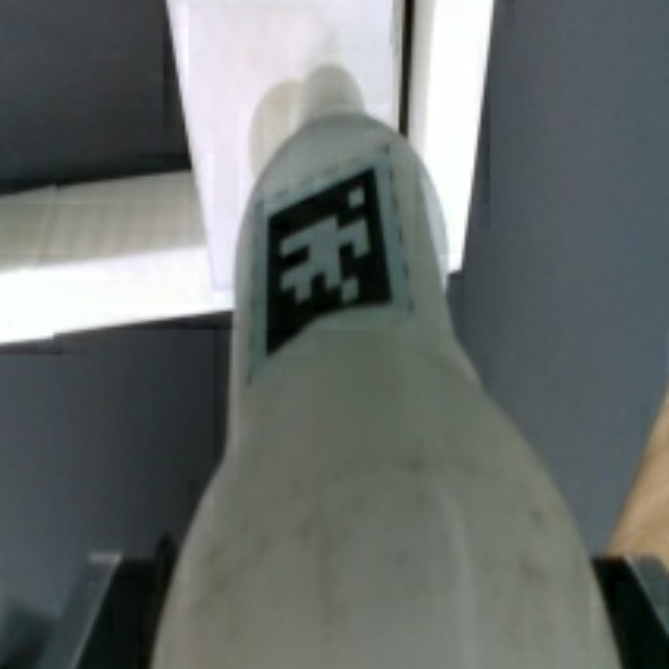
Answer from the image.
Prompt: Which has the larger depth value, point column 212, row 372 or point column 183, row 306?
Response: point column 212, row 372

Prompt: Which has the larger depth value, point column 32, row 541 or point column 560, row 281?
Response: point column 32, row 541

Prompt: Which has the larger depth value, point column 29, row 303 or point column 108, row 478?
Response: point column 108, row 478

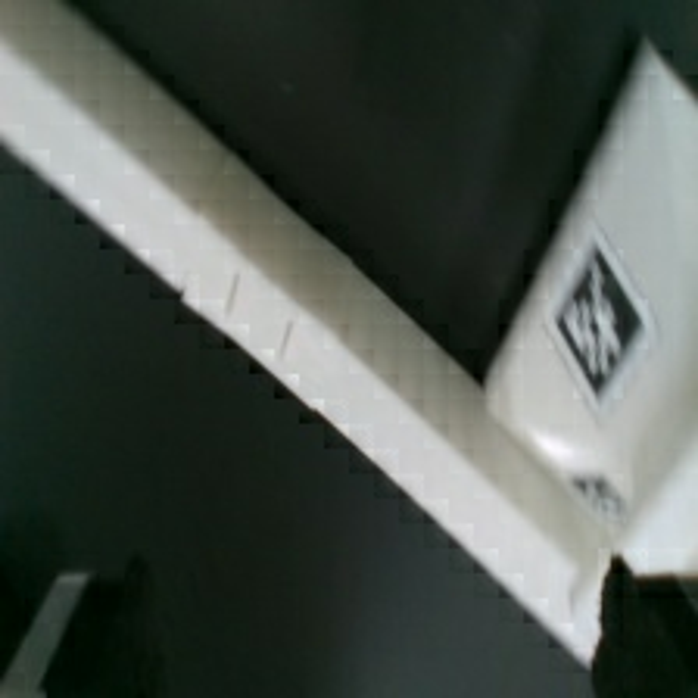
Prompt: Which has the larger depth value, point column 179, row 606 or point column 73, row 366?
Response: point column 179, row 606

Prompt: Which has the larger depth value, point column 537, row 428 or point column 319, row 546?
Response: point column 319, row 546

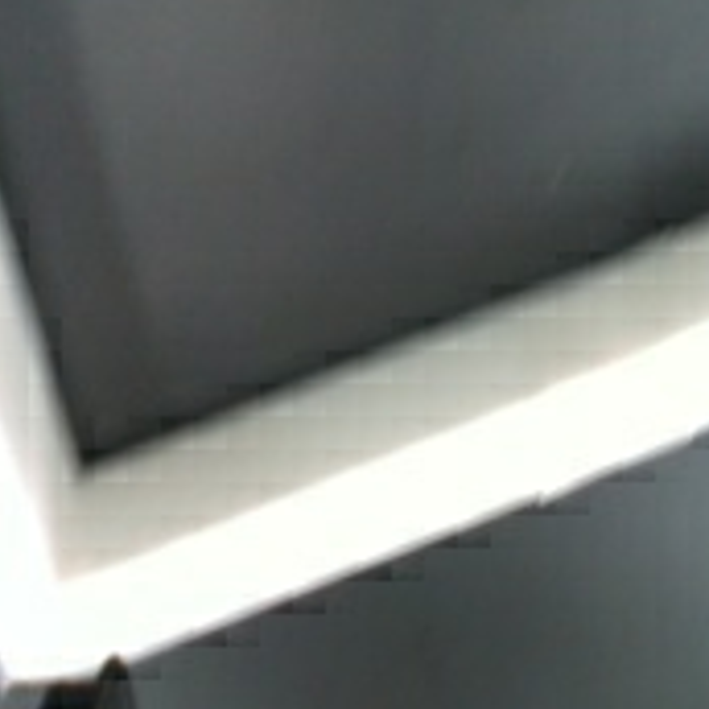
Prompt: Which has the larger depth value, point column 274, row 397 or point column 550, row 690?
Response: point column 550, row 690

